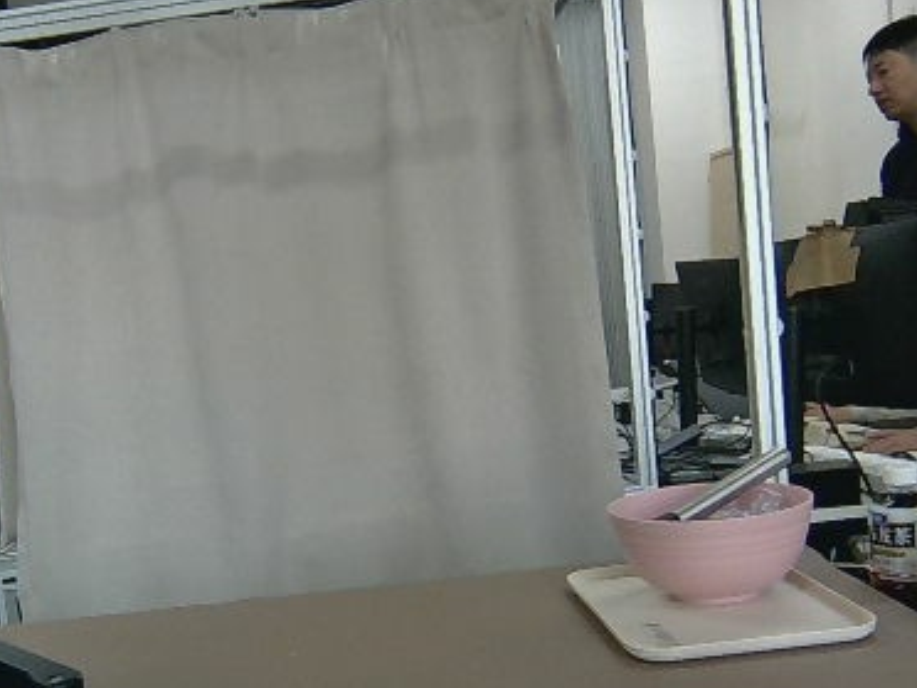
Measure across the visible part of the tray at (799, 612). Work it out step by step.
Real size ≈ 25.1 cm
Opposite edges: (591, 611), (872, 619)
Size in pixels = √((872 - 591)² + (619 - 611)²) = 281 px
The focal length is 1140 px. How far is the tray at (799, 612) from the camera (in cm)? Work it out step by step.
Depth = focal length × real size / size in pixels = 1140 × 25.1 / 281 = 101.8 cm
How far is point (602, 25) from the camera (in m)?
1.885
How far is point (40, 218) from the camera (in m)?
1.969
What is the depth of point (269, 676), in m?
1.094
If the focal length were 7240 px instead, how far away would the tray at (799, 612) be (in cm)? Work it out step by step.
Depth = focal length × real size / size in pixels = 7240 × 25.1 / 281 = 646.7 cm
